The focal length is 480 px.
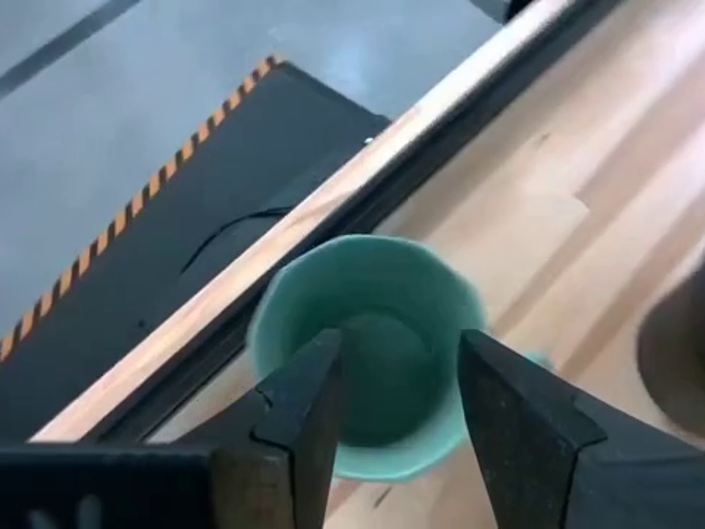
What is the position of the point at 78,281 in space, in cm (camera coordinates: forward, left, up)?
(118.6, 67.6, -4.2)

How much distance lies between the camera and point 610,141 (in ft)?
0.99

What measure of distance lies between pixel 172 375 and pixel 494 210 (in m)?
0.21

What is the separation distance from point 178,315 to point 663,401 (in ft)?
0.87

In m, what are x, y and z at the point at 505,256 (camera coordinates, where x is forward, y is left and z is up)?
(0.280, -0.091, 0.005)

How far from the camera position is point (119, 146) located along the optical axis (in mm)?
1338

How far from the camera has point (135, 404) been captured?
24.8 centimetres

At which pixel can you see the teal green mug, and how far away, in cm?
(376,318), 26.6 cm

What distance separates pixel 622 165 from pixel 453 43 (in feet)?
4.11

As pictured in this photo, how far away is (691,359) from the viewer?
18.7 cm

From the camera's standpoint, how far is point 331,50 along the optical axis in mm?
1408

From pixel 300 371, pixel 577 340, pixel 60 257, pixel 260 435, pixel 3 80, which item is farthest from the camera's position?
pixel 3 80

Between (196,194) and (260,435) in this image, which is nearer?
(260,435)

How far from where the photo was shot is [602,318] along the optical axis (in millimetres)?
266

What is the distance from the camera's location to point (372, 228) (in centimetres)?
29.0

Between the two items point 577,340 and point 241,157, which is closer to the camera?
point 577,340

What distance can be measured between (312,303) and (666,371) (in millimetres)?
169

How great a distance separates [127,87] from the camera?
140.2 centimetres
